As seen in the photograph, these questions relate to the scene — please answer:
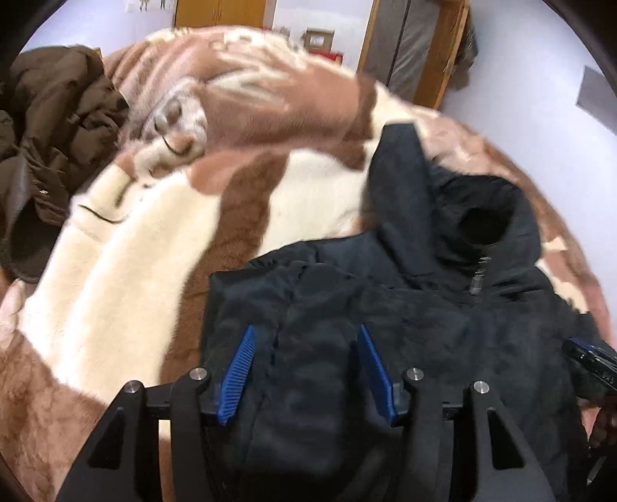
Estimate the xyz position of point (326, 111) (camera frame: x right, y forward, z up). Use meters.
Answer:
(0.038, 0.358, 0.274)

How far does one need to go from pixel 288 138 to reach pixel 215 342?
1.151 ft

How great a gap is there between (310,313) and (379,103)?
0.513 meters

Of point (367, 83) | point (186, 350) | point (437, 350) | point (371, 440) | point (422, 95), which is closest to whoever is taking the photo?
point (371, 440)

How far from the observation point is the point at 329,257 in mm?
188

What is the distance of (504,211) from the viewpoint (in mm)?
239

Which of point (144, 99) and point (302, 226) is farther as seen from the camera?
point (144, 99)

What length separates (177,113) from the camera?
0.279 metres

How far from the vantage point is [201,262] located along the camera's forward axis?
212 mm

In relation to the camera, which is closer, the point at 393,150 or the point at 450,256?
the point at 450,256

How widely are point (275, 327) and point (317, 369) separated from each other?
0.033m

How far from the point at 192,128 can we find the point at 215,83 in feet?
0.310

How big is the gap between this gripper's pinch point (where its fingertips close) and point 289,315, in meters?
0.010

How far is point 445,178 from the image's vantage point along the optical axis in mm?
296

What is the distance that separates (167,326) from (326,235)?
0.594 feet

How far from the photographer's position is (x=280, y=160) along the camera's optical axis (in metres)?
0.307

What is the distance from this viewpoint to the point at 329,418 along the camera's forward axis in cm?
11.0

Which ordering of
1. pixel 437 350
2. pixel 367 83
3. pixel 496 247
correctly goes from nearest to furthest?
pixel 437 350, pixel 496 247, pixel 367 83

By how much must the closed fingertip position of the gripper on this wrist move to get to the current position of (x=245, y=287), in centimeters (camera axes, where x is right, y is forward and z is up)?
(-3.7, 1.2, 2.1)

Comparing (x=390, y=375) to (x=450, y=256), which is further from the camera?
(x=450, y=256)

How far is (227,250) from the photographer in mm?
224

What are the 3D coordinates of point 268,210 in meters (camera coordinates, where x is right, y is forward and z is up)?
(-0.040, 0.261, 0.062)

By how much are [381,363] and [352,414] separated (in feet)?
0.165

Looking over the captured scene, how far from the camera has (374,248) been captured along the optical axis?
20.8cm

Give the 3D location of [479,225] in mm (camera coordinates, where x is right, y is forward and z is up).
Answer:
(178, 192, 40)

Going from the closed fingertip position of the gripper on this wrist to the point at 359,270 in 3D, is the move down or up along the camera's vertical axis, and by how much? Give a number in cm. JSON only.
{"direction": "up", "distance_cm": 3.0}

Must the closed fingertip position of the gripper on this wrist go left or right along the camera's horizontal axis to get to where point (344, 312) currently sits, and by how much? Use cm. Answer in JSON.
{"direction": "right", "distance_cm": 2.3}
